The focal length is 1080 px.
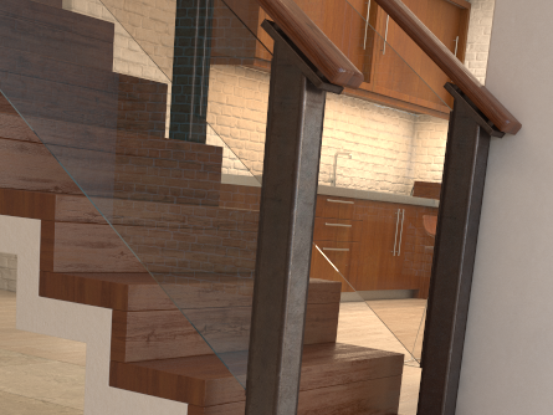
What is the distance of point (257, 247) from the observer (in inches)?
96.8

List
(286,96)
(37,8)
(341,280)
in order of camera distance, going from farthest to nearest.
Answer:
(341,280), (37,8), (286,96)

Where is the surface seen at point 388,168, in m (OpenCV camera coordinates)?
(0.33, -0.11, 3.34)

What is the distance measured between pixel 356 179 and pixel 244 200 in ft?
3.06

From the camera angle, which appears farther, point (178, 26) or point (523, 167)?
point (523, 167)

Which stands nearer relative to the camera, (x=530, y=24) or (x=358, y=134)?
(x=530, y=24)

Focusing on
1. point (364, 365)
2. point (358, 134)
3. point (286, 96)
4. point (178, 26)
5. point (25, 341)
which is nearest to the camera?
point (286, 96)

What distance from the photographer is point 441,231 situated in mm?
3191

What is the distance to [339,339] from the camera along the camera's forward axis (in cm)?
653

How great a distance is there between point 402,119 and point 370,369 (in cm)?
73

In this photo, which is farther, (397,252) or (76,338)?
(397,252)

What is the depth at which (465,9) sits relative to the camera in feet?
35.6

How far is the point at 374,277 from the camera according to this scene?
3349 millimetres

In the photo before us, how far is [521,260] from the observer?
315cm

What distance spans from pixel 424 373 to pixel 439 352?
0.26ft

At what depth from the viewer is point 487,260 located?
3206mm

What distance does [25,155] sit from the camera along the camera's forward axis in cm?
304

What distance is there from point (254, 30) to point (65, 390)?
1.48 meters

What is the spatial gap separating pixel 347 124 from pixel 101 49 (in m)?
0.91

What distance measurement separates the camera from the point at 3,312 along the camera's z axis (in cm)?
635

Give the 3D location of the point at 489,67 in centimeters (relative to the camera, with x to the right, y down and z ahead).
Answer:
(60, -38, 324)

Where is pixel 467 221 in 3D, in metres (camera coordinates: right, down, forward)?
(0.54, 0.04, 3.15)

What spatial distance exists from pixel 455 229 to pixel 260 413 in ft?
3.27
